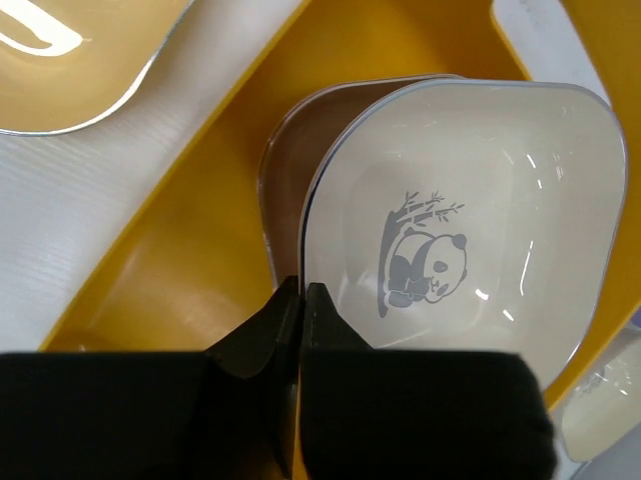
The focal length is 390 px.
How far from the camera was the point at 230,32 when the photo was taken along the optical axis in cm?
19.1

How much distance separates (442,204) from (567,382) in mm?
114

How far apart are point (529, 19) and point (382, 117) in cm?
18.0

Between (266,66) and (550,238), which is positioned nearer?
(550,238)

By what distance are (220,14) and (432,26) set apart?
10.6 centimetres

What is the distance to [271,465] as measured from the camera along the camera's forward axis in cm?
7.6

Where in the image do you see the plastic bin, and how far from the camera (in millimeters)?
(170, 280), 223 millimeters

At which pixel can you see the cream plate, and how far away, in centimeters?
(471,200), 17.3 centimeters

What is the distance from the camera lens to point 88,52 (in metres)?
0.171

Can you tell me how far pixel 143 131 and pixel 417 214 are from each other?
139 millimetres

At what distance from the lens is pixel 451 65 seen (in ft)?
0.721

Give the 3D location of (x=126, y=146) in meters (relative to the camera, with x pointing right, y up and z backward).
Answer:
(-0.096, 0.048, -0.194)

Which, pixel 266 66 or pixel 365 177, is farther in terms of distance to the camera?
pixel 266 66

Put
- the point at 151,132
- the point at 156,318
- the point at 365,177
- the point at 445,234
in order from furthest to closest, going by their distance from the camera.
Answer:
1. the point at 156,318
2. the point at 151,132
3. the point at 445,234
4. the point at 365,177

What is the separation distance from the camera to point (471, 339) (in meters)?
0.192

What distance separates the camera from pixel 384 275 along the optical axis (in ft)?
0.564

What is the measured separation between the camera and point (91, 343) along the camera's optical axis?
22.0cm

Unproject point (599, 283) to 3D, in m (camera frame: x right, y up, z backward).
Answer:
(0.122, -0.017, -0.171)

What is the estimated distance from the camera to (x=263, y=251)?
238 millimetres
